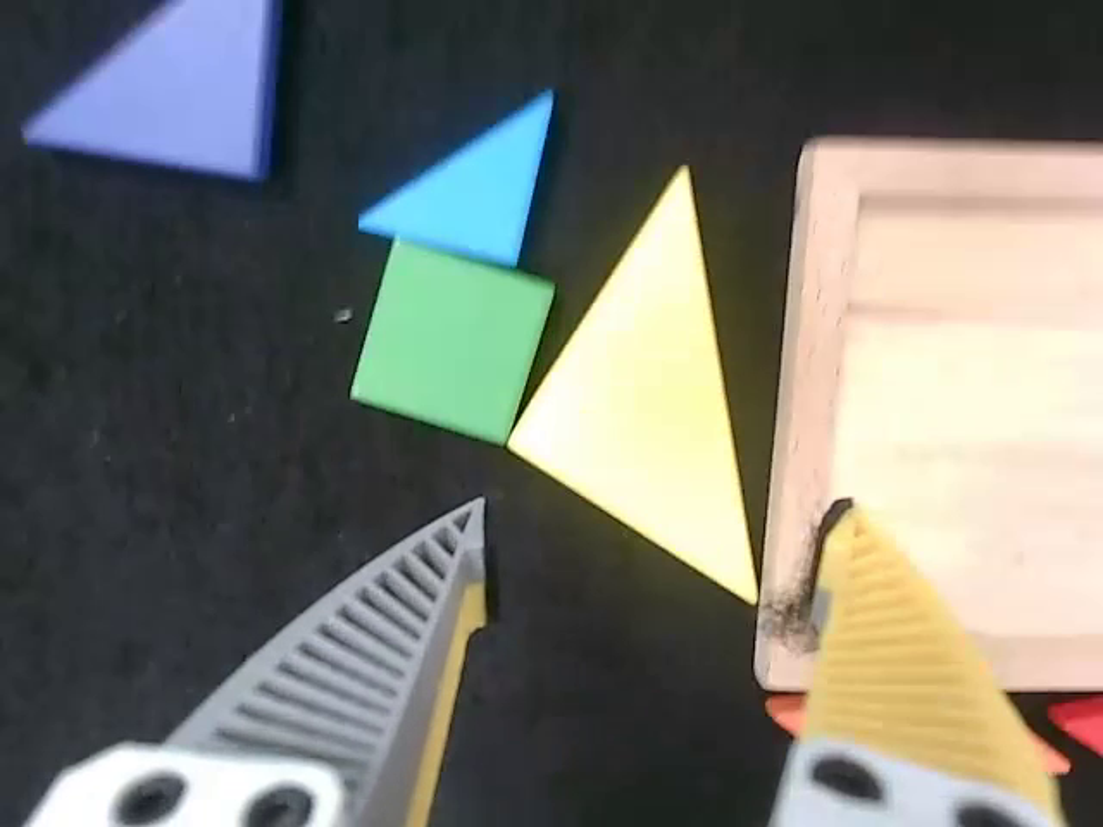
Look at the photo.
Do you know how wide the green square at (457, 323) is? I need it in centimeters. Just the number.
3.4
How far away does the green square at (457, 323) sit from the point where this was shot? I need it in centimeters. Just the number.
16.0
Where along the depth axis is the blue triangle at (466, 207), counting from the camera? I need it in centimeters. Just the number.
15.8
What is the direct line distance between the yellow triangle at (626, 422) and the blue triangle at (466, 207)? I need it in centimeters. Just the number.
5.5
